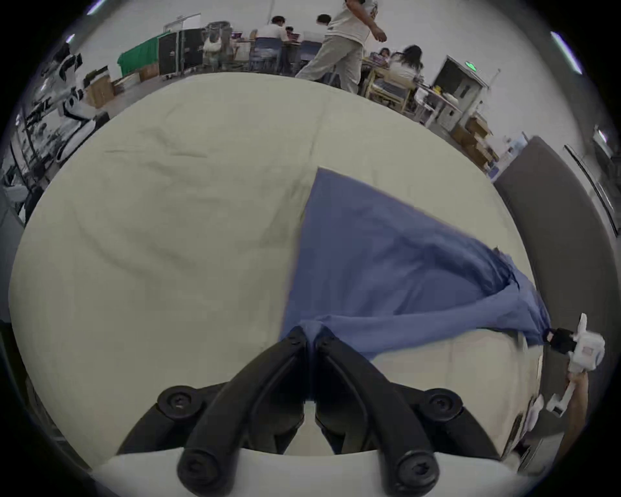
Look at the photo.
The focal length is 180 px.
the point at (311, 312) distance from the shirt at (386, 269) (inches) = 3.8
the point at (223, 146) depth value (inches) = 10.6
